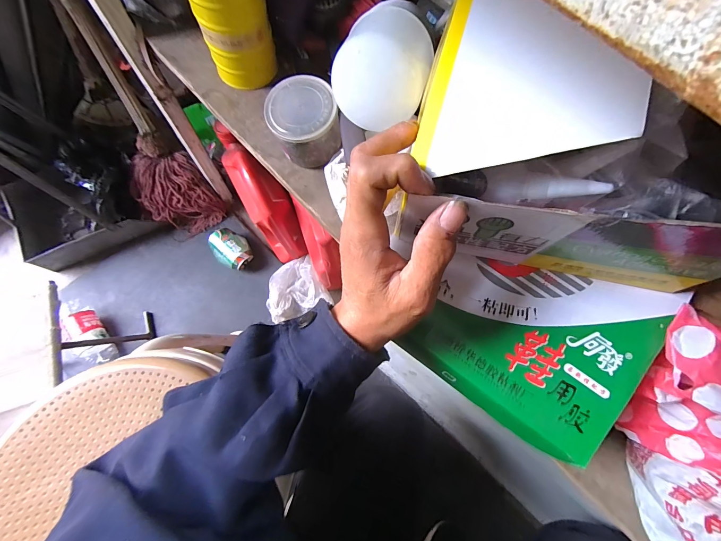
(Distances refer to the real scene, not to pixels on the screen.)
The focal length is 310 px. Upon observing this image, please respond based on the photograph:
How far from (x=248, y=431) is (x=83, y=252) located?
715mm

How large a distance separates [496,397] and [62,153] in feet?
3.008

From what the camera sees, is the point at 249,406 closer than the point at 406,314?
No

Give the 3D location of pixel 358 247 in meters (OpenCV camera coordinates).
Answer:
(-0.001, -0.014, 0.193)

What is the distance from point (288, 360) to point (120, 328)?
655mm

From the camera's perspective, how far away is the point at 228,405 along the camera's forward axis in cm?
22.1

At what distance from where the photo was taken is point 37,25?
2.029 ft

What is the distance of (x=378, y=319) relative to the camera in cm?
20.9

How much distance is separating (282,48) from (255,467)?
47.9 cm

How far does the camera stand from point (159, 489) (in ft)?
0.694

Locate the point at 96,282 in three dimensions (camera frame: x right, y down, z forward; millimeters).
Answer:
(-580, 27, 692)

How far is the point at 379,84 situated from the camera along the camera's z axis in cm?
32.3

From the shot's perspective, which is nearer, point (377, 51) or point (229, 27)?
point (377, 51)

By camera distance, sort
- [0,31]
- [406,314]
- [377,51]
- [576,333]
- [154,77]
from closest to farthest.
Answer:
1. [406,314]
2. [576,333]
3. [377,51]
4. [154,77]
5. [0,31]

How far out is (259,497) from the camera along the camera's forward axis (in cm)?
27.4

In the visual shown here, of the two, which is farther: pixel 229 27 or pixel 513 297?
pixel 229 27

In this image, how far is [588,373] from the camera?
0.869 ft

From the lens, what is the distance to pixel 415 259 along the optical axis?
0.191 metres

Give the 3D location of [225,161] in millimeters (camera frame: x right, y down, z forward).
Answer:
(-257, -207, 600)

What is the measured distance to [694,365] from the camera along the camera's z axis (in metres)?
0.241

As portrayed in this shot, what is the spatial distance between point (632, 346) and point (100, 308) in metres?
0.906

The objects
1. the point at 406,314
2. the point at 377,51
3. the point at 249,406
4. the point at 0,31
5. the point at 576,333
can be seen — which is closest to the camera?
the point at 406,314

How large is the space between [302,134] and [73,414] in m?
0.357
